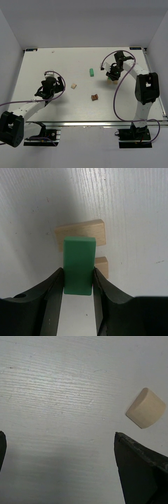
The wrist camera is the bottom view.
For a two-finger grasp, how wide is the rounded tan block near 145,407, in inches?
1.4 in

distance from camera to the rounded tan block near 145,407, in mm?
224 mm

